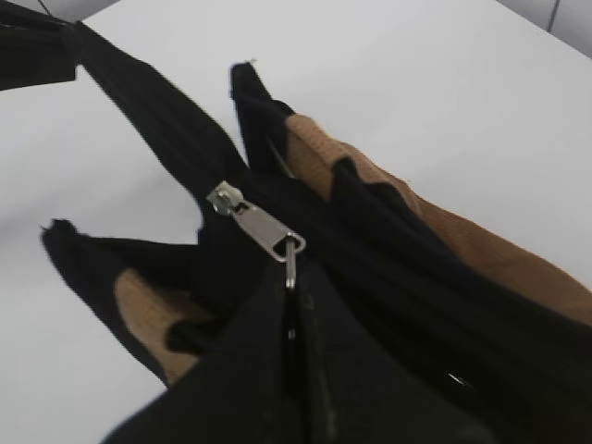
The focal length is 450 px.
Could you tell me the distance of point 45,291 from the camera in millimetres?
380

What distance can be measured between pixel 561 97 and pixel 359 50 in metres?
0.173

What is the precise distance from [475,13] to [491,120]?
0.121 meters

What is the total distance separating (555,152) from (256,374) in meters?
0.321

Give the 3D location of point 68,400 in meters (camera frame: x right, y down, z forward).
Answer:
(-0.164, 0.140, 0.328)

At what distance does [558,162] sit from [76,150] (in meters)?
0.426

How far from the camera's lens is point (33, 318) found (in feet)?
1.214

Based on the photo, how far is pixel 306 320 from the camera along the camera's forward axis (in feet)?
0.291

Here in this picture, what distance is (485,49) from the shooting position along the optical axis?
1.259ft

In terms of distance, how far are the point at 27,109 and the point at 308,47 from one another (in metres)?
0.323

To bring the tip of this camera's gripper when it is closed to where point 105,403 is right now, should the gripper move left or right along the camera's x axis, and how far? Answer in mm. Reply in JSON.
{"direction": "left", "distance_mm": 133}

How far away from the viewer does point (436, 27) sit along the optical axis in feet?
1.348

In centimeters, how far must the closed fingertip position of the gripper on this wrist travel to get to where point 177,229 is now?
27.4

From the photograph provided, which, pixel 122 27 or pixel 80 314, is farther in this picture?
pixel 122 27

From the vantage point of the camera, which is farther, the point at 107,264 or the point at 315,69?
the point at 315,69

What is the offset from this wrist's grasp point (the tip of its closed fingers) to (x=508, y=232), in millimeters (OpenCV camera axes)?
(141, -7, 183)

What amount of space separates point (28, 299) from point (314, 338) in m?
0.379

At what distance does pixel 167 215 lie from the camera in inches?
15.23

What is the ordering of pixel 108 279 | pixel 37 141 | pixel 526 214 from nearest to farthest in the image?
pixel 108 279, pixel 526 214, pixel 37 141

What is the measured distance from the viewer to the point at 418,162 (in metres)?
0.346

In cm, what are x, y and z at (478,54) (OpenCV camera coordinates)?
(15.1, -12.7, 38.3)

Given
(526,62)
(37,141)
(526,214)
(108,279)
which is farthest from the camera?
(37,141)

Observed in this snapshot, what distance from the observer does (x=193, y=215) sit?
378mm

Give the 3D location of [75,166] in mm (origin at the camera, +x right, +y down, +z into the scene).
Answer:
(-217, -38, 445)

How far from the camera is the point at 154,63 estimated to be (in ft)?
1.609

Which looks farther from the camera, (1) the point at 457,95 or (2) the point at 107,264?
(1) the point at 457,95

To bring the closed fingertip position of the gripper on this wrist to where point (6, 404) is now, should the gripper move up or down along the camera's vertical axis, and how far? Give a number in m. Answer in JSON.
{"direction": "down", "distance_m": 0.122}
